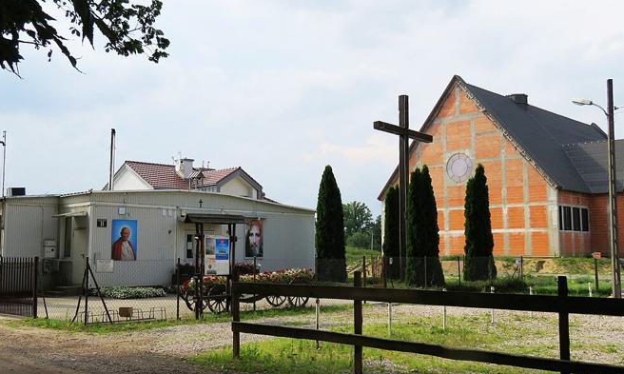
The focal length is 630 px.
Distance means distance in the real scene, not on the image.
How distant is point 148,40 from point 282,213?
23.7 metres

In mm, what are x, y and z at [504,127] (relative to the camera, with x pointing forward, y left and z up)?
(44841, -13644, 4244)

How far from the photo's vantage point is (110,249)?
26.3m

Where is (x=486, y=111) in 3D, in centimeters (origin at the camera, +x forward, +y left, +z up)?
(4586, -1265, 544)

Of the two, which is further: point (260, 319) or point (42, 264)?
point (42, 264)

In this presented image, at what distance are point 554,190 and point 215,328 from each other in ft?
109

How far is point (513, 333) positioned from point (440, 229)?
1342 inches

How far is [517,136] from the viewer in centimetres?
4494

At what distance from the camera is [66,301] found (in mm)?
23109

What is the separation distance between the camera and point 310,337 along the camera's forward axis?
7.86 metres

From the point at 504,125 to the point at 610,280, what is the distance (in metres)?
15.4

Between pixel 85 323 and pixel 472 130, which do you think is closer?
pixel 85 323

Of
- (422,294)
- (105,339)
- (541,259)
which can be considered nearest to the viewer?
(422,294)

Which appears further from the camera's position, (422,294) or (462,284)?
(462,284)

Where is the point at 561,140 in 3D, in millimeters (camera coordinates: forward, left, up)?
(51954, -20484, 3823)

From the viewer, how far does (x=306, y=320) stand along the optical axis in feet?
53.5

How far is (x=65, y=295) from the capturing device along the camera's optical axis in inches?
1016

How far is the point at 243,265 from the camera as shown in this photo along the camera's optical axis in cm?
2879

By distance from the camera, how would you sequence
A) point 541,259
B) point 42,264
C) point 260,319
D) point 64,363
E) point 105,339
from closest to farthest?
point 64,363
point 105,339
point 260,319
point 42,264
point 541,259

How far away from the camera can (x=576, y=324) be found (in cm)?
1573

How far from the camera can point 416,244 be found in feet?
101

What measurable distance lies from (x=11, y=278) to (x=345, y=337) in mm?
18823

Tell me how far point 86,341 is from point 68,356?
2.08 metres
